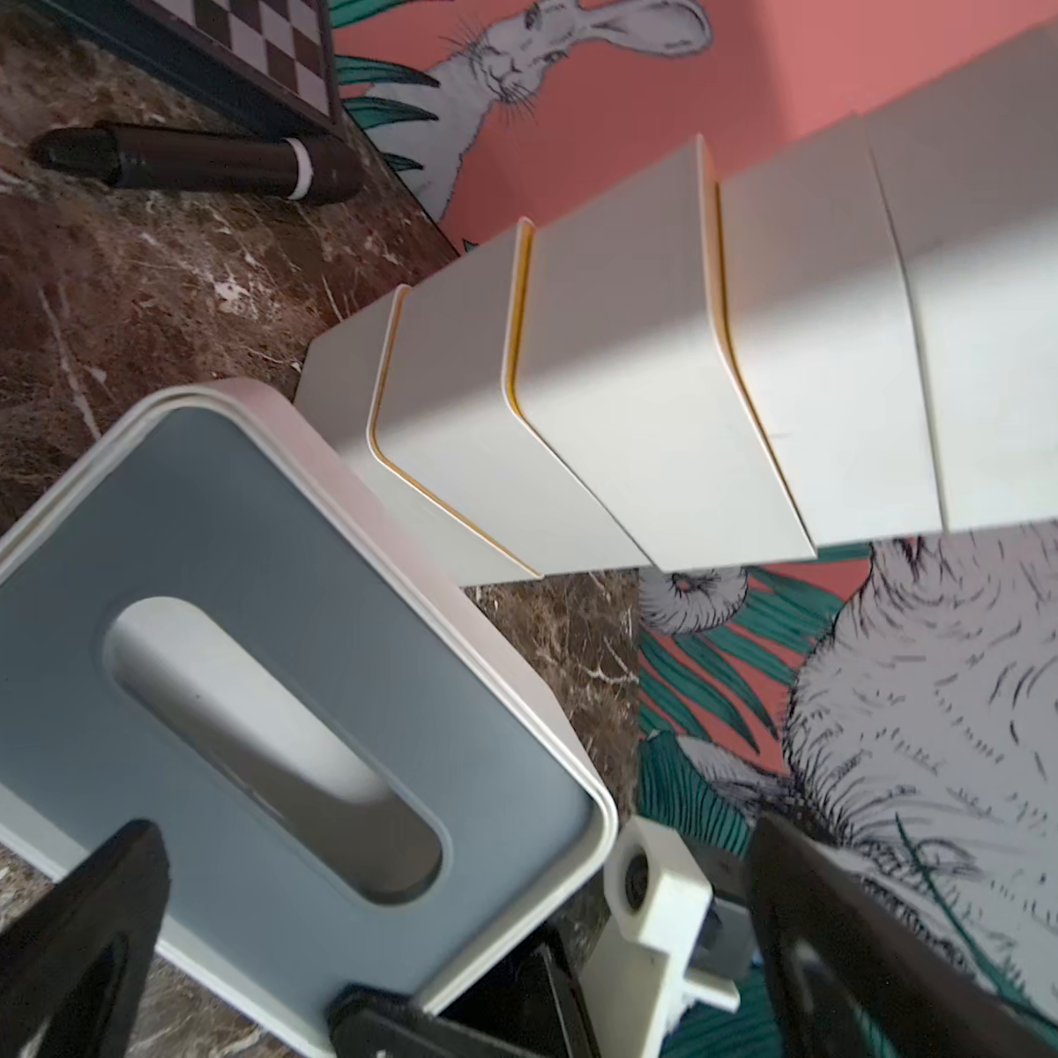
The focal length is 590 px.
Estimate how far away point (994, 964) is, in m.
0.574
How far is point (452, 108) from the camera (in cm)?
56.2
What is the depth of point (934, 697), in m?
0.691
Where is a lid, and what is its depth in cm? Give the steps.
Pixel: (212, 642)
Opposite edges: (25, 514), (469, 981)
Size in pixels = √((469 - 25)² + (981 - 514)²) = 644 px
Actual size ≈ 16.9 cm
Distance from the camera = focal length · actual size / size in pixels = 590 · 16.9 / 644 = 15.5 cm
